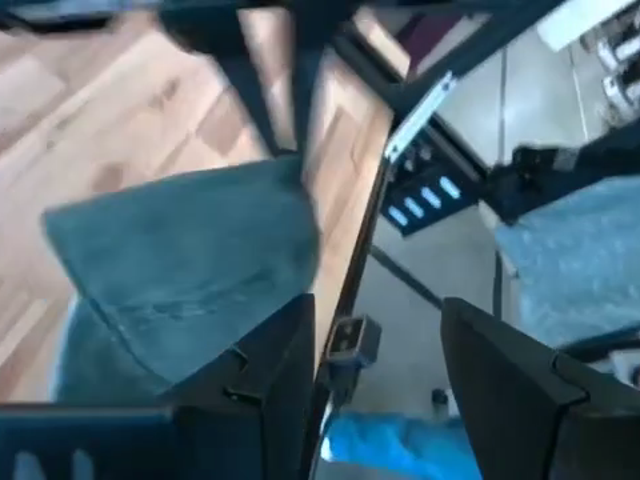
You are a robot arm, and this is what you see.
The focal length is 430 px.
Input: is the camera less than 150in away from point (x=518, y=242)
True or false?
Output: true
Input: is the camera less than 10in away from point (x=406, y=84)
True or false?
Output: false
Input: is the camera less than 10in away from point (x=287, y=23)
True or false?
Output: true
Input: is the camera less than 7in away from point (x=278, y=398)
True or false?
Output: true
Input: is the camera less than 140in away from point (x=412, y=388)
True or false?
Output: true
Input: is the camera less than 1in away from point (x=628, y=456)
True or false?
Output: false
